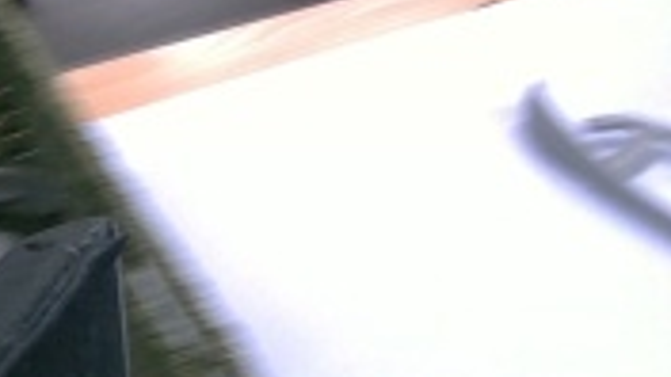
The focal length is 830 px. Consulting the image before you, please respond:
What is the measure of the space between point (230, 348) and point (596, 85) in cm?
38.5

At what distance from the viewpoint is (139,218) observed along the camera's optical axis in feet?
0.70

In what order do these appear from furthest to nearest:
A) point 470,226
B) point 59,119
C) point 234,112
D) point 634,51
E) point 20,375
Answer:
point 634,51, point 234,112, point 470,226, point 59,119, point 20,375

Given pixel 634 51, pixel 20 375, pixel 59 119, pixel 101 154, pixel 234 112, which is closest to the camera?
pixel 20 375

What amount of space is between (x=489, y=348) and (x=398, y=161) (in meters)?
0.13

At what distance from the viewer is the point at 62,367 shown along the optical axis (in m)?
0.08

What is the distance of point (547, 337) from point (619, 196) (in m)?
0.10

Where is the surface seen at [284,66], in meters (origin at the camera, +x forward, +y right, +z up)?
(0.511, -0.032, 0.074)

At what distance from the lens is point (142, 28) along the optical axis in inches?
71.56

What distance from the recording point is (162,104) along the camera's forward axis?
474mm

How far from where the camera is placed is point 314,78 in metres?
0.50

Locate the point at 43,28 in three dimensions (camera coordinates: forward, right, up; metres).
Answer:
(1.807, -0.635, 0.348)

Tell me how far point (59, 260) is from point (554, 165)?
0.38 meters

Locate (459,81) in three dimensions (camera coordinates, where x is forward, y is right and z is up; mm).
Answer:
(503, 75, 64)

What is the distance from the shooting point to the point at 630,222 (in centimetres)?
40.2

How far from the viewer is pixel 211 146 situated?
444 mm

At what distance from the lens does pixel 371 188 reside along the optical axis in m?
0.42

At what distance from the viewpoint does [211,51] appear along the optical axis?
0.56 meters

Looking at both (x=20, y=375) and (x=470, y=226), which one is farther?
(x=470, y=226)

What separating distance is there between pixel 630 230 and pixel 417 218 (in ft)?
0.34

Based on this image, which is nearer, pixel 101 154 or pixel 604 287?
pixel 101 154

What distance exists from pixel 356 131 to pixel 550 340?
0.557 feet
